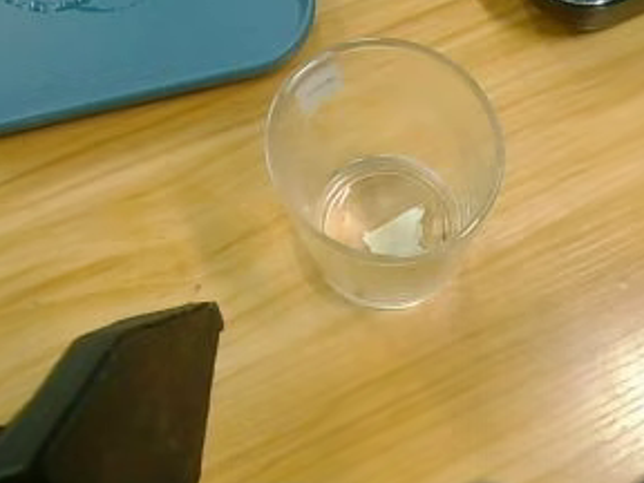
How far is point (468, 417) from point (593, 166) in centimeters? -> 12.6cm
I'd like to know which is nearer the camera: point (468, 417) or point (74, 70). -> point (468, 417)
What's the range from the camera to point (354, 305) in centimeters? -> 27.8cm
